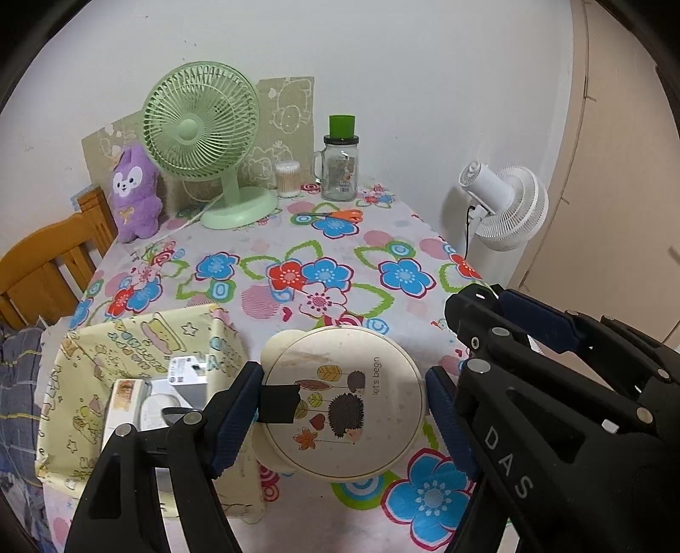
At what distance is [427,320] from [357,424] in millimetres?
228

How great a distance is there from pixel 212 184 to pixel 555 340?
0.67 m

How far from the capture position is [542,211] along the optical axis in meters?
0.53

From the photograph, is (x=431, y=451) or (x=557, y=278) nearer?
(x=431, y=451)

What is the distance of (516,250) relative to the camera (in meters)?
1.11

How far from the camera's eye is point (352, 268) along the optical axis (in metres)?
0.37

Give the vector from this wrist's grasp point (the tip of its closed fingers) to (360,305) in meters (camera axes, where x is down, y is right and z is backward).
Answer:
(-0.025, 0.022, -0.190)

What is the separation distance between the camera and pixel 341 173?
48.7 cm

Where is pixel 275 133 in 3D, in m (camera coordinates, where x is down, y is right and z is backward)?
(-0.379, -0.156, -0.504)

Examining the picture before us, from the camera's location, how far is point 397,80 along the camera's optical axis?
0.48 m

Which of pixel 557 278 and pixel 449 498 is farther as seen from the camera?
pixel 557 278

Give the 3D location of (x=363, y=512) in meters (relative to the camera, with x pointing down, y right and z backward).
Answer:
(0.173, 0.017, -0.158)

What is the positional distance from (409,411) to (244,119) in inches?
16.14

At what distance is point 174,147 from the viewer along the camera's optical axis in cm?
29.4

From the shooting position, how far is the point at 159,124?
26.0 cm

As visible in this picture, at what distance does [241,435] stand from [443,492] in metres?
0.19

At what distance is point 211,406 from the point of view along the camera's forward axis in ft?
0.25

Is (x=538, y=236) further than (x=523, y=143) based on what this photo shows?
Yes

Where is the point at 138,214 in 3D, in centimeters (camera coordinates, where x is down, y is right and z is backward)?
(-17.6, -43.1, -40.6)

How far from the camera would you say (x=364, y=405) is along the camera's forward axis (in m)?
0.10

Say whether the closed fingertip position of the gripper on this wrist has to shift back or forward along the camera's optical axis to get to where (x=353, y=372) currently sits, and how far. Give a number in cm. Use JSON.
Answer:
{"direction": "back", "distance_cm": 1.9}

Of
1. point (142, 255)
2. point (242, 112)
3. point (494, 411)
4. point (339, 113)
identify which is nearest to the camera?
point (494, 411)

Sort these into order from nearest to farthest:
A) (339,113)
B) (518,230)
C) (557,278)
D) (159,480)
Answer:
(159,480) < (339,113) < (518,230) < (557,278)

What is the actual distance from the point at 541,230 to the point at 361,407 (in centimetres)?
130.3

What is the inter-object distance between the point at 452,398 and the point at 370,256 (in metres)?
0.33

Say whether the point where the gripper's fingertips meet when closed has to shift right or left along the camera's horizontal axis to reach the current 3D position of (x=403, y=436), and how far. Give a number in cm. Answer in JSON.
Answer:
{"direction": "right", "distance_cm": 2.6}

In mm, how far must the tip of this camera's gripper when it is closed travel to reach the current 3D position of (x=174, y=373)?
147
